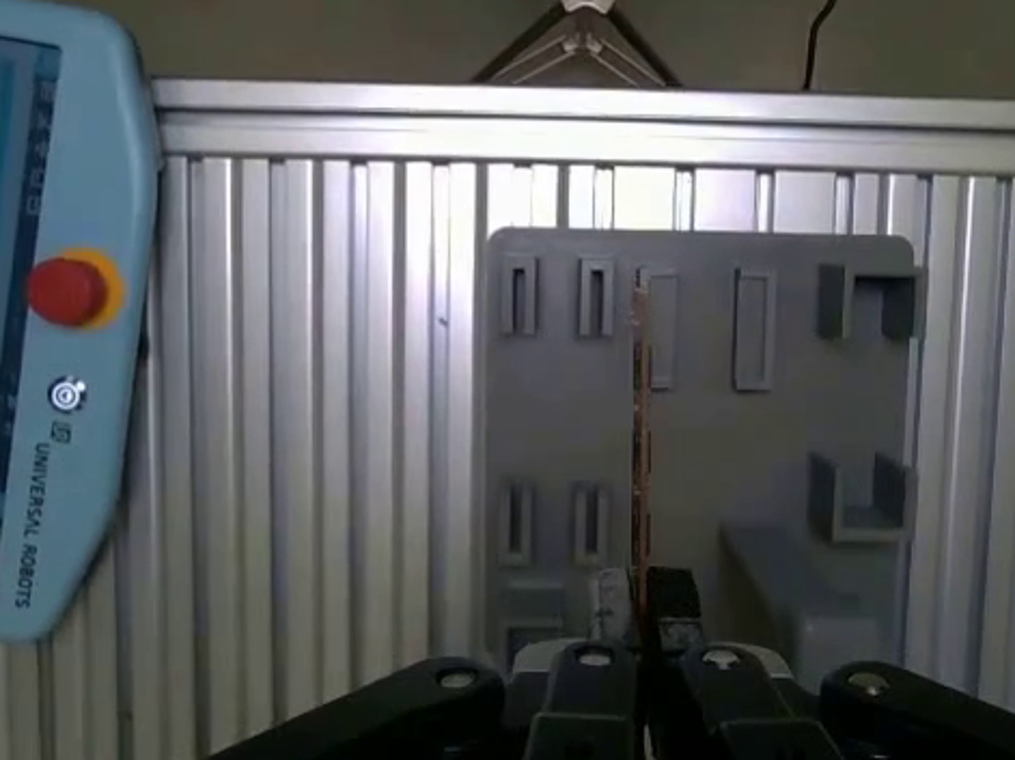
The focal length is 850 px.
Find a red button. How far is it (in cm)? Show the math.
Pixel: (70, 291)
Endpoints: (67, 259), (67, 326)
Size in the image = 326 - 259 = 67 px
True size ≈ 2.9 cm
Depth = focal length · true size / size in the image = 850 · 2.9 / 67 = 36.8 cm
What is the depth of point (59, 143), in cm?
37.5
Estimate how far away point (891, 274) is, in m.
0.38
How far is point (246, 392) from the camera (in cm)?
41.8
